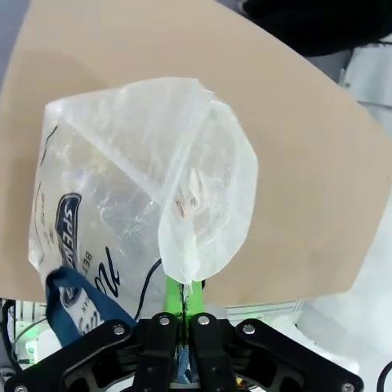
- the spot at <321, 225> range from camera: 761 millimetres
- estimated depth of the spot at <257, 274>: 677 millimetres
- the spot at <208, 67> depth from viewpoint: 497 millimetres
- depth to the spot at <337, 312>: 1443 millimetres
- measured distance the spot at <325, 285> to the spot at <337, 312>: 771 millimetres
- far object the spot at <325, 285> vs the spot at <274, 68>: the spot at <325, 285>
